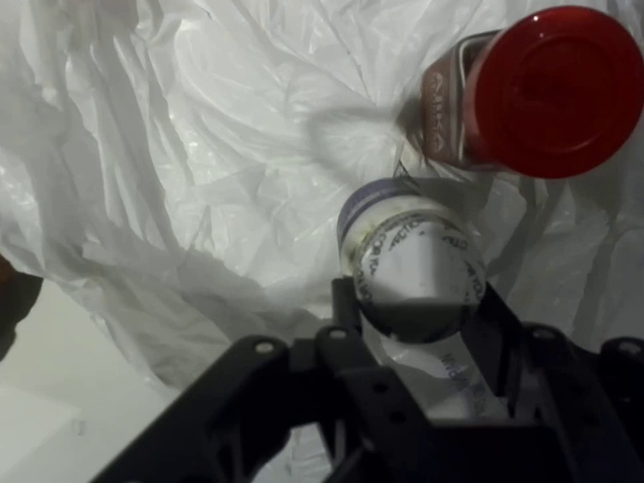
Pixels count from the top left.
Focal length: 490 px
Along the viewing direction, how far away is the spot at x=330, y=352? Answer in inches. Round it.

About 5 inches.

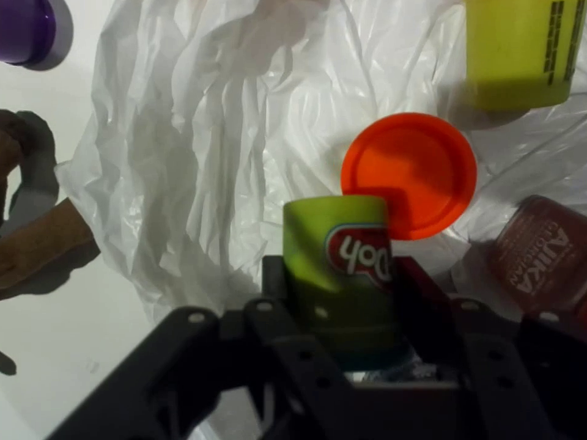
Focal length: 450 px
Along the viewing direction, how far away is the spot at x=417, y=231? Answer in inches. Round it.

About 7 inches.

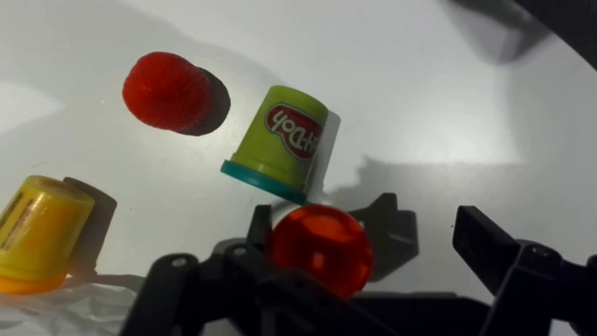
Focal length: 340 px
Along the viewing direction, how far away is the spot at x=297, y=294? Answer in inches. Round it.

About 3 inches.

